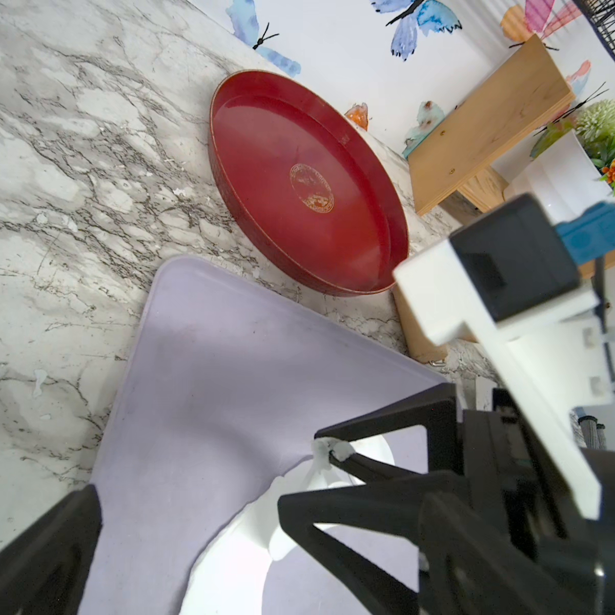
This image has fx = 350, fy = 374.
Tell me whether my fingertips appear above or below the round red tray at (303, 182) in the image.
below
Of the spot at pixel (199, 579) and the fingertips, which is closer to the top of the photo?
the fingertips
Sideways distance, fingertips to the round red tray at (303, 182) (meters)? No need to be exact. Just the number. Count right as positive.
0.06
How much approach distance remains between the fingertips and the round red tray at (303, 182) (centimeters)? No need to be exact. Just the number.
39
